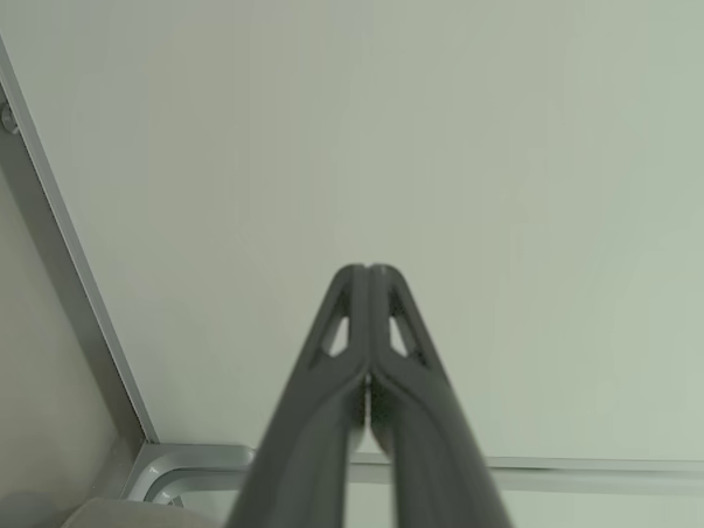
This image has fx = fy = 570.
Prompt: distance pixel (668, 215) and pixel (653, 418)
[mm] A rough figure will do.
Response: 329

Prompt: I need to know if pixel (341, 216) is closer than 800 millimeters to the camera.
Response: yes

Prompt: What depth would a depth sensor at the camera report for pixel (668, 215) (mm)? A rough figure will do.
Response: 605

